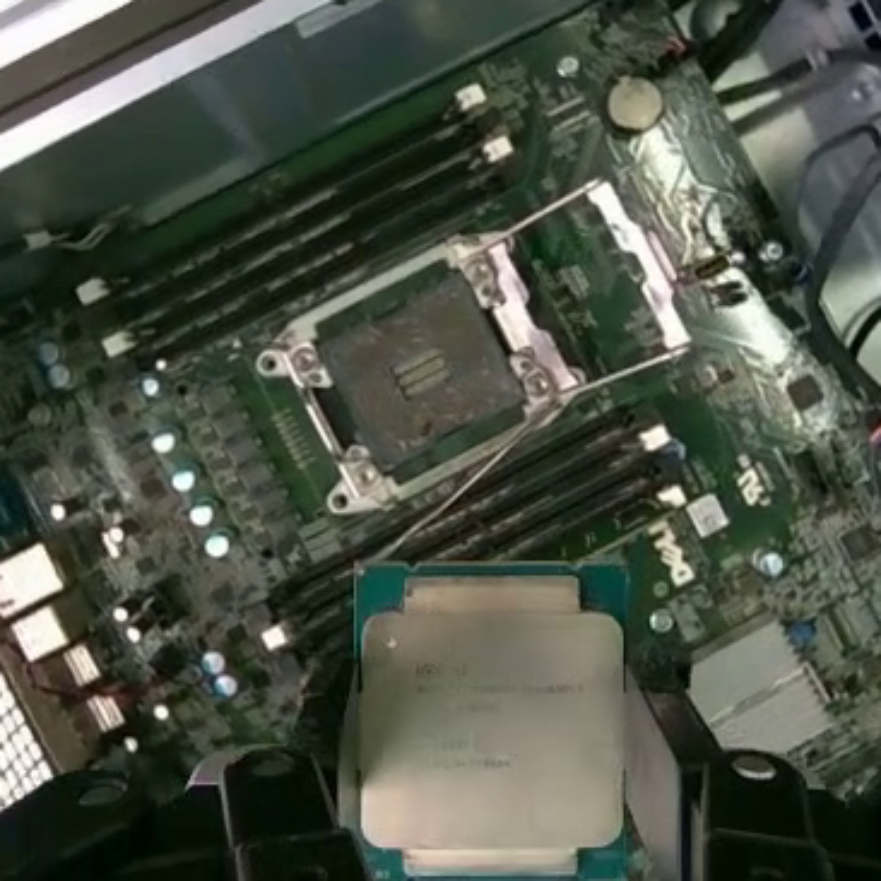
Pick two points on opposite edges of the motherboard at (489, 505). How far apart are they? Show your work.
Real size ≈ 29.5 cm
Opposite edges: (58, 699), (814, 361)
Size in pixels = √((814 − 58)² + (699 − 361)²) = 828 px
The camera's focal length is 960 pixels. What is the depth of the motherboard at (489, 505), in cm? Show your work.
Depth = focal length × real size / size in pixels = 960 × 29.5 / 828 = 34.2 cm
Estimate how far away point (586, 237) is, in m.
0.351
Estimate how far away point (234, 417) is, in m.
0.338
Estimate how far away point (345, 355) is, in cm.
34.4
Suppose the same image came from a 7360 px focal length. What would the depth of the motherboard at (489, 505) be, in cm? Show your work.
Depth = focal length × real size / size in pixels = 7360 × 29.5 / 828 = 262.2 cm
